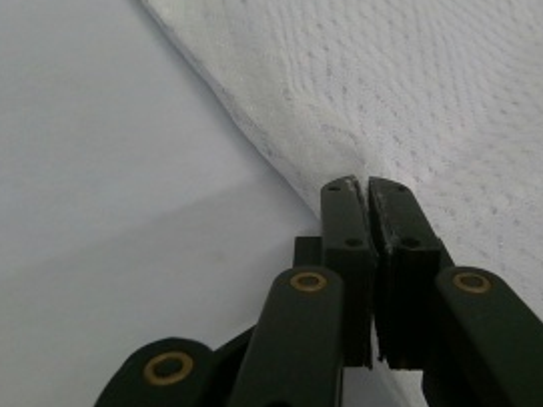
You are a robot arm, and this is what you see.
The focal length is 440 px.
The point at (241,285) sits 11 centimeters from the camera.
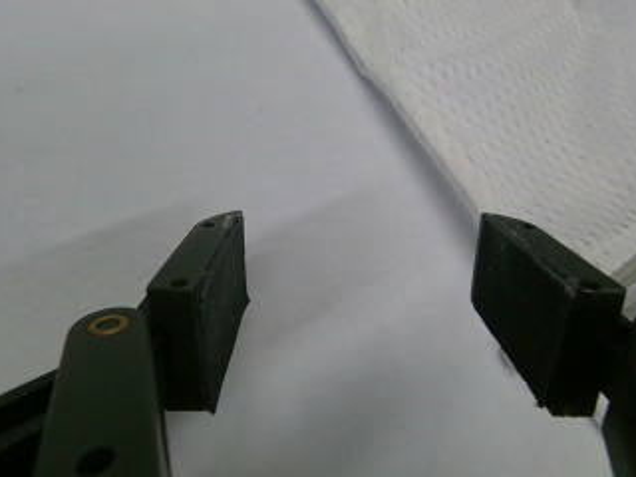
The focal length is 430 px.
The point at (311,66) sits 17 centimeters from the camera.
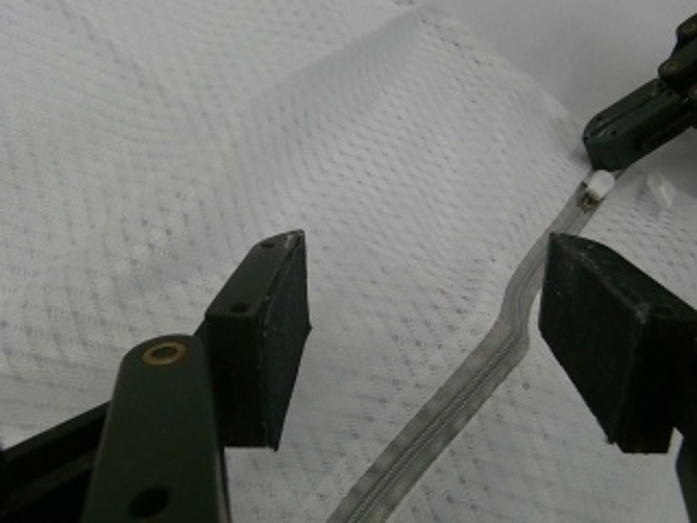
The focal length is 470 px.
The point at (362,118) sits 20 centimeters from the camera.
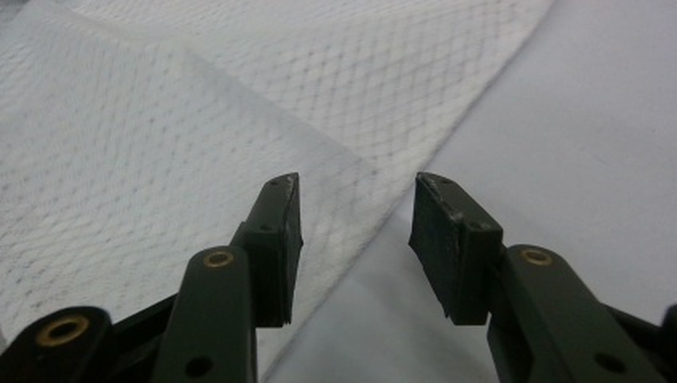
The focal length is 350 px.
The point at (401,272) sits 12 centimeters from the camera.
